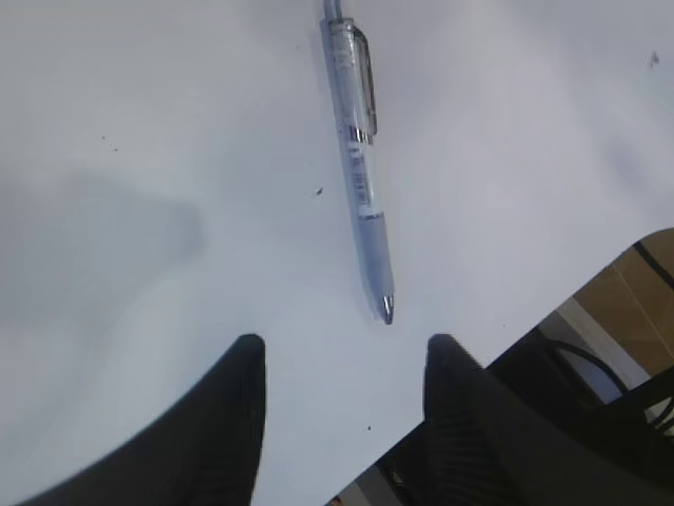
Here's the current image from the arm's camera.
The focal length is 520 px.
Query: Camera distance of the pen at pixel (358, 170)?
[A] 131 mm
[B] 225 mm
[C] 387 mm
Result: B
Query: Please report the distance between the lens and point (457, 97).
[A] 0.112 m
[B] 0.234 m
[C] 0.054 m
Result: B
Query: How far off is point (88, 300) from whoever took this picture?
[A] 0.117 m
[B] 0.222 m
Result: B
